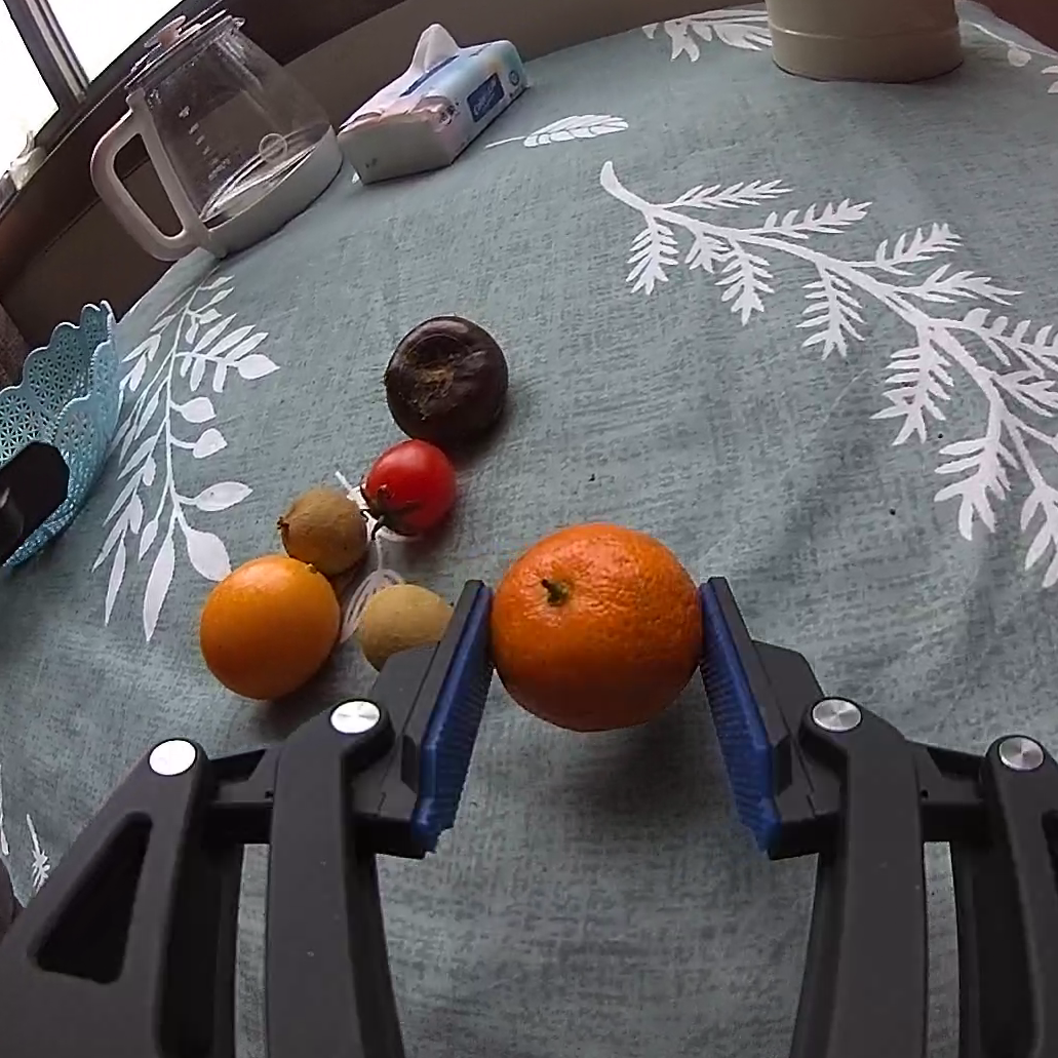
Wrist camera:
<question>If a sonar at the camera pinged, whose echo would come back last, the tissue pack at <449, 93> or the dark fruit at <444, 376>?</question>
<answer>the tissue pack</answer>
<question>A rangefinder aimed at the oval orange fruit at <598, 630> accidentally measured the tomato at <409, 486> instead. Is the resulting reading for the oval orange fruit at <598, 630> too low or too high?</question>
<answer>too high</answer>
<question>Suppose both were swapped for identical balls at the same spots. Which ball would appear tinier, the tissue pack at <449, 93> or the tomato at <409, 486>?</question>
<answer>the tissue pack</answer>
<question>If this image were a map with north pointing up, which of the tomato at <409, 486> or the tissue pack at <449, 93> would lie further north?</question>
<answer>the tissue pack</answer>
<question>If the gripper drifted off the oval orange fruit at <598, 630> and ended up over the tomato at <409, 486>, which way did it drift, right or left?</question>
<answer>left</answer>
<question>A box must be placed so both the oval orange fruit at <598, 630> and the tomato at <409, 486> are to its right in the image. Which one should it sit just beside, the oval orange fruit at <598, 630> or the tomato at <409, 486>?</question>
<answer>the tomato</answer>
